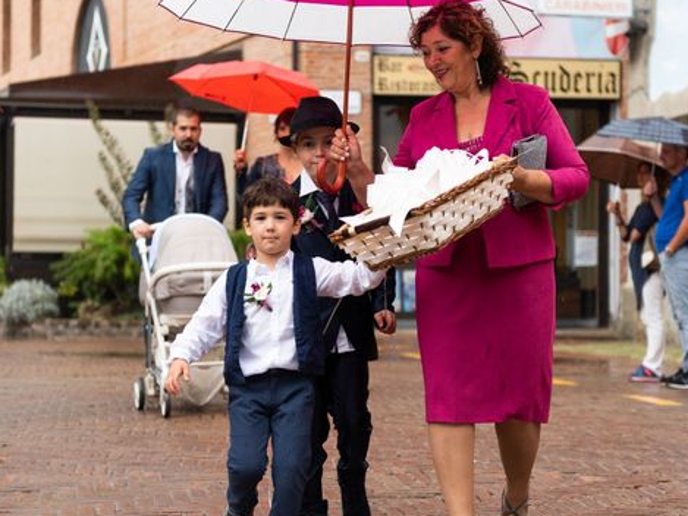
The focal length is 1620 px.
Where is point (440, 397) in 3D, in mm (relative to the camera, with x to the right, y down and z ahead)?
(329, 476, 5502)

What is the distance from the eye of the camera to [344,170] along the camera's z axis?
553 centimetres

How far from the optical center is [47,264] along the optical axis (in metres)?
22.7

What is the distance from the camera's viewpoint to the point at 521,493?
5.87m

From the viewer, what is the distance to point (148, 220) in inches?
456

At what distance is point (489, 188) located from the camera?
5.03 meters

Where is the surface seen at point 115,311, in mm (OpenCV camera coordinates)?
(-3015, 705, 21254)

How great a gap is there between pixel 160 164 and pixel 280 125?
103 inches

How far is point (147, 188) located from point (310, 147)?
5.71 metres

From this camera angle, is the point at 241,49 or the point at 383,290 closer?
the point at 383,290

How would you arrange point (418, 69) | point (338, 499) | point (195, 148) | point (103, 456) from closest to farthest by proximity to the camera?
1. point (338, 499)
2. point (103, 456)
3. point (195, 148)
4. point (418, 69)

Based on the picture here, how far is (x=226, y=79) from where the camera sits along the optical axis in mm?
12713

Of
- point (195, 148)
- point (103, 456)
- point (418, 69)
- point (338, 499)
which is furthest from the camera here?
point (418, 69)

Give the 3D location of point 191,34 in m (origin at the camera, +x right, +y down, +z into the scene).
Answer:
(-2.37, -3.48, 25.15)

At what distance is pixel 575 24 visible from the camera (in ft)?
70.4

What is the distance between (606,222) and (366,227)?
17738mm

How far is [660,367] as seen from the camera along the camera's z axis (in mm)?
13774

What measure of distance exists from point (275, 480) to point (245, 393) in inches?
12.3

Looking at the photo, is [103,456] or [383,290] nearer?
[383,290]

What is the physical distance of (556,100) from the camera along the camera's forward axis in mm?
21723

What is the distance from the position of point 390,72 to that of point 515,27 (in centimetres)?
1489

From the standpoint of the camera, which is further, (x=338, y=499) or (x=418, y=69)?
(x=418, y=69)

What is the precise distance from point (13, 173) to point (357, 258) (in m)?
18.0
